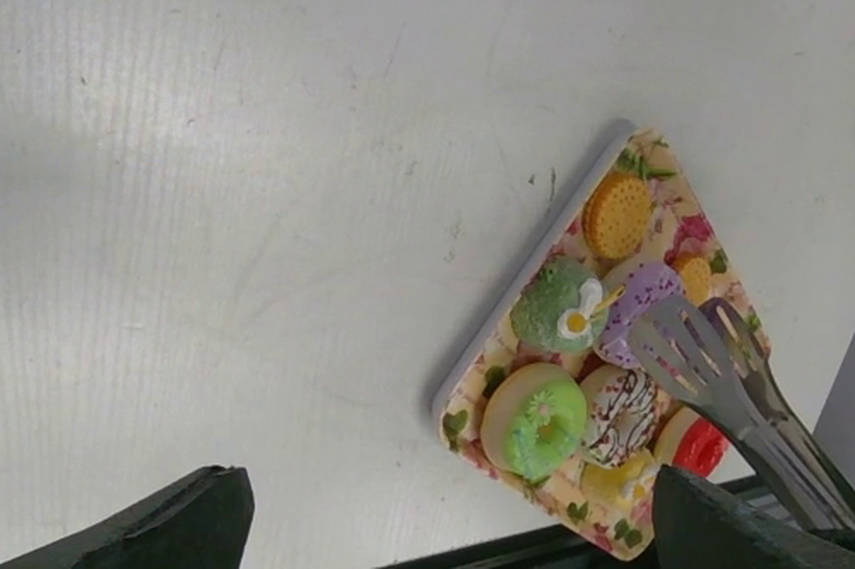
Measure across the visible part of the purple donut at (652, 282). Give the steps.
Actual size ≈ 6.4 cm
Edge pixels: (602, 356), (657, 261)
Size in the image = √((657 - 602)² + (356 - 261)²) = 110 px
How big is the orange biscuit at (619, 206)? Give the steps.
Actual size ≈ 4.8 cm
Edge pixels: (603, 257), (630, 175)
Size in the image = √((630 - 603)² + (257 - 175)²) = 86 px
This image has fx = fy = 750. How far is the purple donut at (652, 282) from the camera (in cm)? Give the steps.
Distance = focal length × actual size / size in the image = 750 × 6.4 / 110 = 43.6 cm
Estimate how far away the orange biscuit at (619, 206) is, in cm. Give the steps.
Distance = focal length × actual size / size in the image = 750 × 4.8 / 86 = 41.9 cm
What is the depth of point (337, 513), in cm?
40.2
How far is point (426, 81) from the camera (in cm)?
32.9
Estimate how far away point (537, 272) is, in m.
0.411
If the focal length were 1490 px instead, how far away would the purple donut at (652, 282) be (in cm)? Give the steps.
Distance = focal length × actual size / size in the image = 1490 × 6.4 / 110 = 86.7 cm
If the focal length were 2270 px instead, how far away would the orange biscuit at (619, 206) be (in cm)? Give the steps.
Distance = focal length × actual size / size in the image = 2270 × 4.8 / 86 = 126.7 cm
